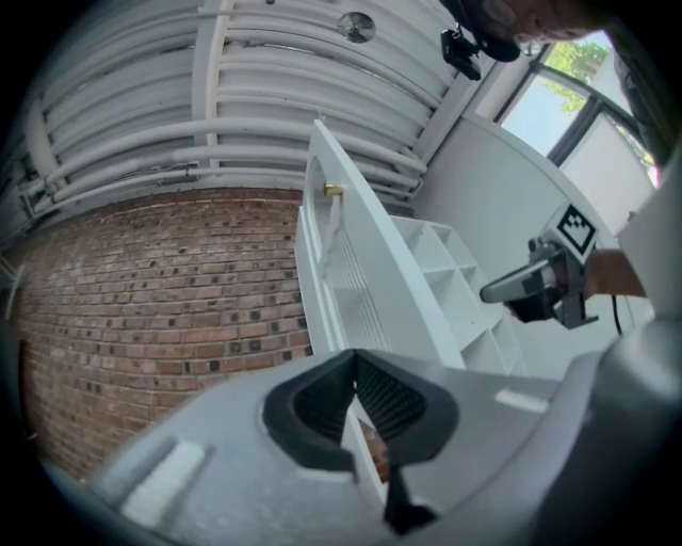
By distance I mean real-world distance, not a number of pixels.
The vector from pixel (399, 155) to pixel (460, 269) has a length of 92.0 cm.
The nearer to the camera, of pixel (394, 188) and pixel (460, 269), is pixel (460, 269).
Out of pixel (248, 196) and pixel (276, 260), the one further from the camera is pixel (248, 196).
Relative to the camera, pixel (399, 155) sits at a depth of 101.1 cm.
